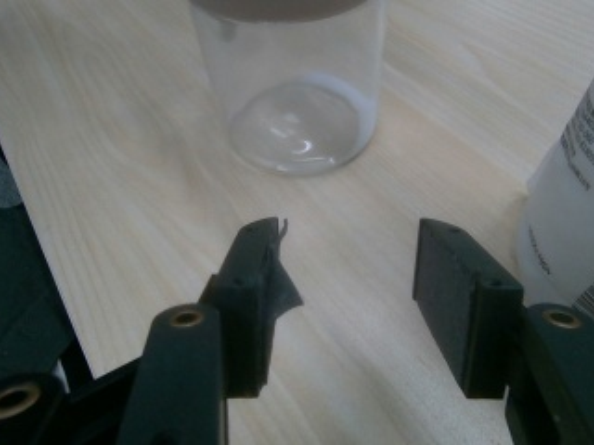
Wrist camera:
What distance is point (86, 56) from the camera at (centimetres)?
~26.3 cm
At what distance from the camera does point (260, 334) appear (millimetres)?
~72 mm
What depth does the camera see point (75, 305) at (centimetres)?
~16.0 cm
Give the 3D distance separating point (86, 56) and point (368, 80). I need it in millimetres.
~197 mm
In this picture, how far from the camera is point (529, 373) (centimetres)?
~6.3 cm
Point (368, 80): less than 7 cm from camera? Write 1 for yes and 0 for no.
0
